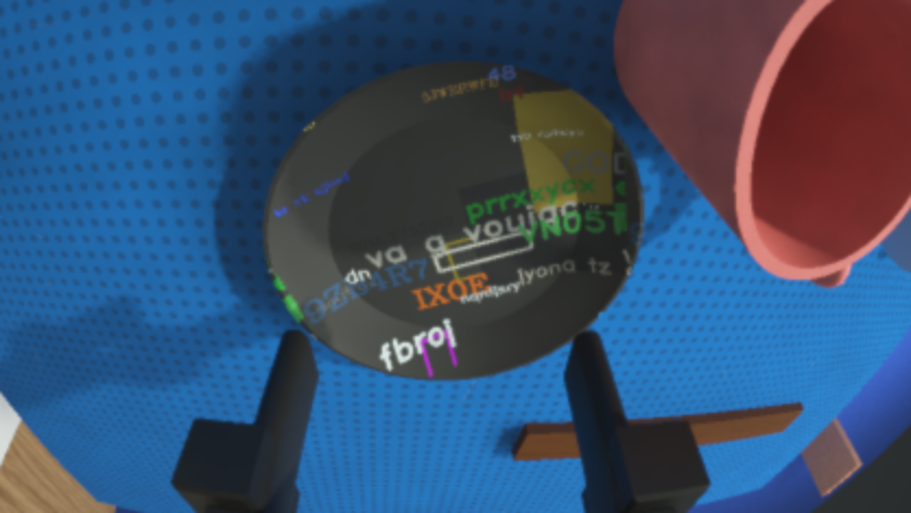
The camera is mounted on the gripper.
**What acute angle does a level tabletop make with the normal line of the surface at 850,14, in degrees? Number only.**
4

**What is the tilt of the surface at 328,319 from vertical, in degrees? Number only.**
57

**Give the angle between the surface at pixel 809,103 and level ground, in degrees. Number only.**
85

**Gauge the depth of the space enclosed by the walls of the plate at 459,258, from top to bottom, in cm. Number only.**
1.3

